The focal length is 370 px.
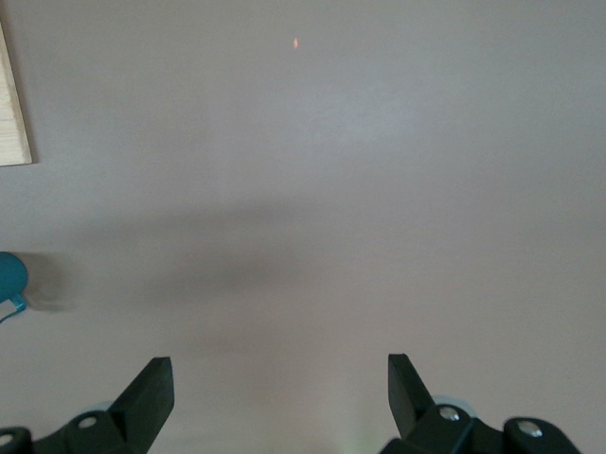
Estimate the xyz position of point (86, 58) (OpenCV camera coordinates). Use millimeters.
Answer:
(-316, -247, 524)

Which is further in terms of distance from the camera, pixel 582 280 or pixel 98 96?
pixel 582 280

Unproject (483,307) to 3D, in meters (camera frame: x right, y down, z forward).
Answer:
(0.294, 0.131, 0.602)

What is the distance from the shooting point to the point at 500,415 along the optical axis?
2.103ft

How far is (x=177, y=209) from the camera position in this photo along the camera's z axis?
568mm

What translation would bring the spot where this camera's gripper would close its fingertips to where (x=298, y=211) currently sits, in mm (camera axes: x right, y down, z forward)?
(1, -86, 406)

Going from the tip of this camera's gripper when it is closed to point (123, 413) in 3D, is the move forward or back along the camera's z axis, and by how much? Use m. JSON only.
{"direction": "back", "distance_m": 0.051}

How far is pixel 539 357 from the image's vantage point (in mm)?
620

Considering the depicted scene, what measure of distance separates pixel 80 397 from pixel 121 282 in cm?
23.0

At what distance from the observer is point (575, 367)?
0.62 meters

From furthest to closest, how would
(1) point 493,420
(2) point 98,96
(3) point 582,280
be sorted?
(1) point 493,420
(3) point 582,280
(2) point 98,96

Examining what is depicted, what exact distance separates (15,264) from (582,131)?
0.90 metres

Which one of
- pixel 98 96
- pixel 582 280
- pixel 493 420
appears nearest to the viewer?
pixel 98 96

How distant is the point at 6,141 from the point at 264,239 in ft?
1.33

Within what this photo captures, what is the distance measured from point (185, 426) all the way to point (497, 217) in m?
0.64

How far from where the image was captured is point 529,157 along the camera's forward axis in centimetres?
55.6

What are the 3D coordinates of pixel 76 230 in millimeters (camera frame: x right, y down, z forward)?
(-361, 3, 573)

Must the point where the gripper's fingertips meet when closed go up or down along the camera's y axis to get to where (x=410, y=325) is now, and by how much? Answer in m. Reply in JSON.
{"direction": "down", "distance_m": 0.102}

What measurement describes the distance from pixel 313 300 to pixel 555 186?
0.42 m

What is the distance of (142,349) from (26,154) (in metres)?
0.35

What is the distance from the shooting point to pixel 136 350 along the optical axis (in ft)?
2.01

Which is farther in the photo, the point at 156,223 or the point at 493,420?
the point at 493,420

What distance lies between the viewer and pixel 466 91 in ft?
1.76

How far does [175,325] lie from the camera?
1.983ft

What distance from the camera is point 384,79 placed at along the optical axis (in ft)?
1.75

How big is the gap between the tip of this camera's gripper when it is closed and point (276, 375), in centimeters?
49.9

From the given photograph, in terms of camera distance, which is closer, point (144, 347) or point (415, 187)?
point (415, 187)
